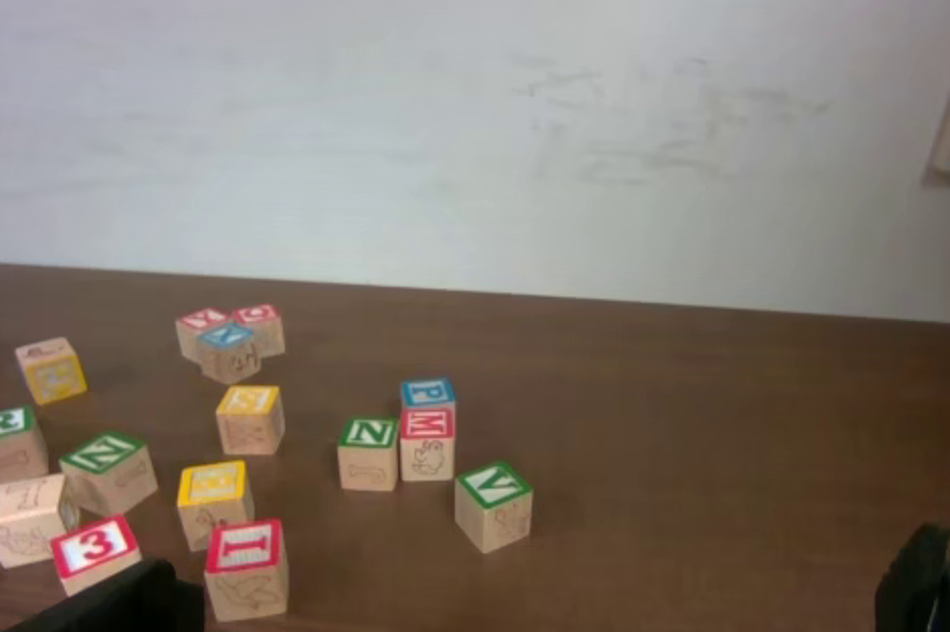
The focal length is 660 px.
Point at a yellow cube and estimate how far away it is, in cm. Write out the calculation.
Pixel: (47, 360)
Endpoints: (43, 342), (59, 398)
Span in the image = sqrt((59 - 43)^2 + (398 - 342)^2) = 58 px
True span: about 3.9 cm
Depth = focal length * true span / span in the image = 660 * 3.9 / 58 = 44.4 cm
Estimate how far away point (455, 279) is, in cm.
62.9
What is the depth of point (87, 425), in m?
0.408
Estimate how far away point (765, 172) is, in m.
0.567
